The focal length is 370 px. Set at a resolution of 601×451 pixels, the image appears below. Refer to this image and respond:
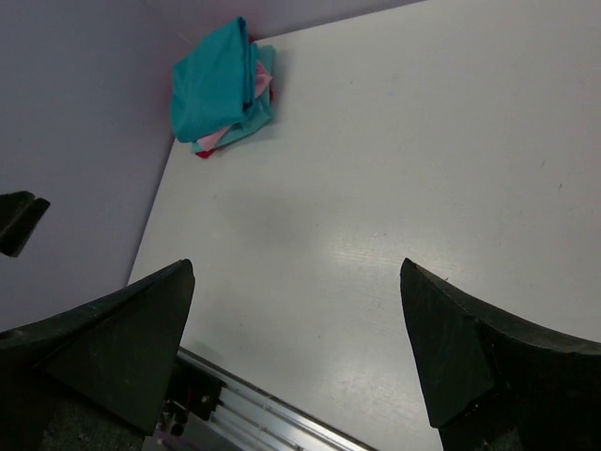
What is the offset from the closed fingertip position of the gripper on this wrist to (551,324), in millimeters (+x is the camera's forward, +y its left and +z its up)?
(259, -278, -95)

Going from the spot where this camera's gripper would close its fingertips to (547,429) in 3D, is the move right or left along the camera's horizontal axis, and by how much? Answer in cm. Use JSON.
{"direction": "right", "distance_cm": 4.5}

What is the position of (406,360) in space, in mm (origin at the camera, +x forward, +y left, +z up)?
(485, -129, -180)

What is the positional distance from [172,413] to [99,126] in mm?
615

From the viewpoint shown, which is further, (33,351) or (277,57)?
(277,57)

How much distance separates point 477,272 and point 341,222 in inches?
8.61

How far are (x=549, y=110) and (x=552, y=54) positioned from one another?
8.2 centimetres

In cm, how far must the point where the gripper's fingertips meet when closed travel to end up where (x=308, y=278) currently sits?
45.9

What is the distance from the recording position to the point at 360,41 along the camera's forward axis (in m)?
0.683

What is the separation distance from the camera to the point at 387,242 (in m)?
0.544

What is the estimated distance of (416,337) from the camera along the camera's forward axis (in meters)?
0.127

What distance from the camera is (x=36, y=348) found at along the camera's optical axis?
0.213 ft

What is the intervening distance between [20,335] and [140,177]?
0.904 m

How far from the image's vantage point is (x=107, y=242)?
849mm

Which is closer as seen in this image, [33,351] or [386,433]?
[33,351]

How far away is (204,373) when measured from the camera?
0.659 metres

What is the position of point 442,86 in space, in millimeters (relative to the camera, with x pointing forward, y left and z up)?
(564, -207, 210)

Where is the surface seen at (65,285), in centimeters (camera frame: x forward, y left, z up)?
(78.5, 52.3, -13.2)

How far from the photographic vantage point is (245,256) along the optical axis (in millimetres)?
695

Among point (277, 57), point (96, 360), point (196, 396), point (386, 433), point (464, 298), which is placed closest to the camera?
point (96, 360)

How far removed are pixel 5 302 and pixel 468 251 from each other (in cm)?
83.1

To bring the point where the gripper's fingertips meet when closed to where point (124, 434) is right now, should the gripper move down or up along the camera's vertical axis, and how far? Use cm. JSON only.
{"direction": "down", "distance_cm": 3.6}

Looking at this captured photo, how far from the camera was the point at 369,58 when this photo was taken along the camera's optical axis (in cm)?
66.0

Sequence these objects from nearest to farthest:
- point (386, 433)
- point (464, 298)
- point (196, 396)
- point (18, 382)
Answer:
point (18, 382)
point (464, 298)
point (386, 433)
point (196, 396)

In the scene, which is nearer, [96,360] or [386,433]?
[96,360]

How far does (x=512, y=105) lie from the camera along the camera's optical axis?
49.8cm

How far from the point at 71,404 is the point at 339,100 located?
2.167 ft
